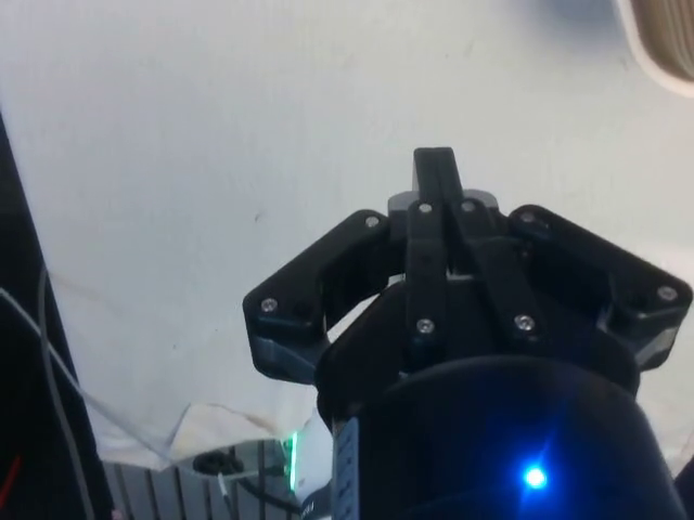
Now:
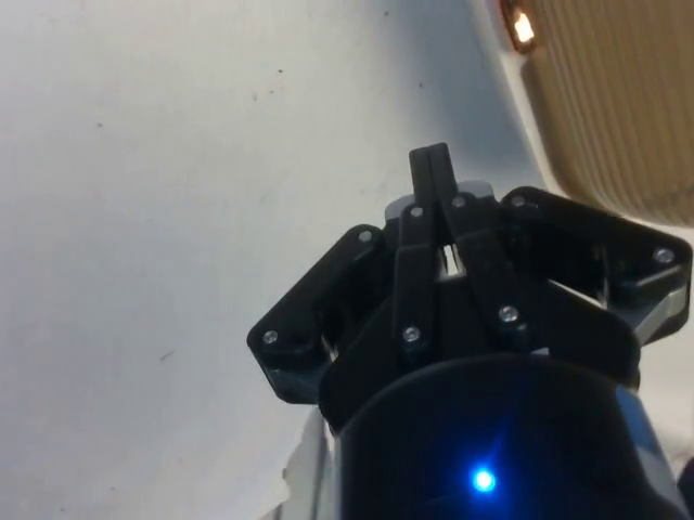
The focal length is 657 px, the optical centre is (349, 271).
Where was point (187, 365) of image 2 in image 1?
[277, 227]
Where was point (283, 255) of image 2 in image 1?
[366, 123]
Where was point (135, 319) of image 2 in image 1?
[229, 183]
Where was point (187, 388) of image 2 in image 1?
[277, 248]
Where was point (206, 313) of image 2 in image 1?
[294, 179]
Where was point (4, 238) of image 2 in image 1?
[112, 106]
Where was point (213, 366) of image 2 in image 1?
[300, 229]
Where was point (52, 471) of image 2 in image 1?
[163, 316]
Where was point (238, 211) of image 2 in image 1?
[323, 80]
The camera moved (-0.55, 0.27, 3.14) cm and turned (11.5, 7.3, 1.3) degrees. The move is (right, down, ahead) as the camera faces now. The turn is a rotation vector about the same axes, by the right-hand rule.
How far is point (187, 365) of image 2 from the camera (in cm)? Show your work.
In image 1: (277, 227)
Lens distortion: small
Corrected for the turn = (277, 227) rotated by (-11.5, -7.3, -1.3) degrees = (190, 363)
Parallax in x = 190 − 187 = 3 px, too small to triangulate
Depth ≈ 62.1 cm
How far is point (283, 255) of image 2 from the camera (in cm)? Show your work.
In image 1: (366, 123)
Lens distortion: small
Corrected for the turn = (366, 123) rotated by (-11.5, -7.3, -1.3) degrees = (281, 258)
Parallax in y = 258 − 255 = 3 px, too small to triangulate
Depth ≈ 57.6 cm
